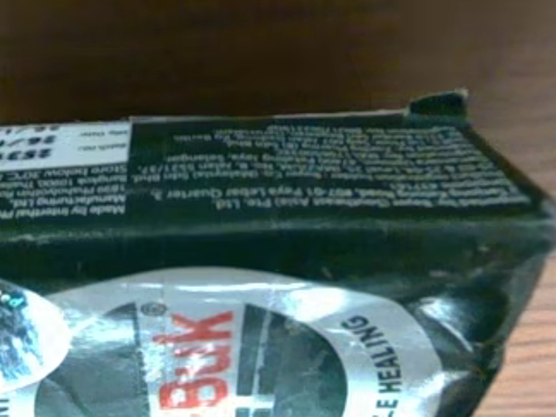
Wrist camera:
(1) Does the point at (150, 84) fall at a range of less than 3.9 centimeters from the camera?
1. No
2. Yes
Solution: 1.
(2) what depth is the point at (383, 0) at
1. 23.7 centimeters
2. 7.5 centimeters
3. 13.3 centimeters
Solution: 2.
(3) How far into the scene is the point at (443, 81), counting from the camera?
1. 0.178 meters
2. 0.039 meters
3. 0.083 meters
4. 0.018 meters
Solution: 3.
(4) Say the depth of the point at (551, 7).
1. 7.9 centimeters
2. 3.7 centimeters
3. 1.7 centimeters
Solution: 1.
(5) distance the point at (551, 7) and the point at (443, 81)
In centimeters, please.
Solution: 1.5 centimeters
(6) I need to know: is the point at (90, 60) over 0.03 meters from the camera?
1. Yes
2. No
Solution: 1.
